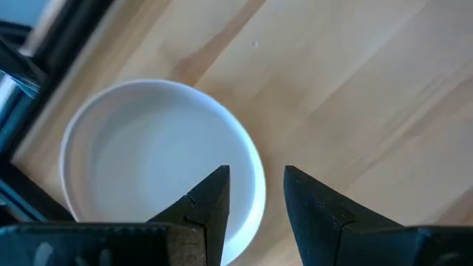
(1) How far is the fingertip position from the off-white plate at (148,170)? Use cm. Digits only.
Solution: 15.5
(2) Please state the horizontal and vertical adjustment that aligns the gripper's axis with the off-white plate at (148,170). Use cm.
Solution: 9.7 to the left; 5.5 down
